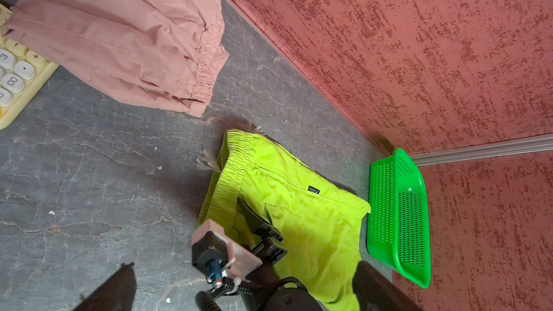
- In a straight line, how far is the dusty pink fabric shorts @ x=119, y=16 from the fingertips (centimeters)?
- 36.3 centimeters
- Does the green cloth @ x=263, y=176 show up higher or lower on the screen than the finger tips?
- higher
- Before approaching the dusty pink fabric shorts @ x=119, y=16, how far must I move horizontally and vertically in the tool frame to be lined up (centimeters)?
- left by 17.3 centimeters and up by 10.5 centimeters
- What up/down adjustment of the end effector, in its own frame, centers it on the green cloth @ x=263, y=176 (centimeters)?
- down by 15.4 centimeters
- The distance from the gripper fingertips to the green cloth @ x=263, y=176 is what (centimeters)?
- 34.8 centimeters
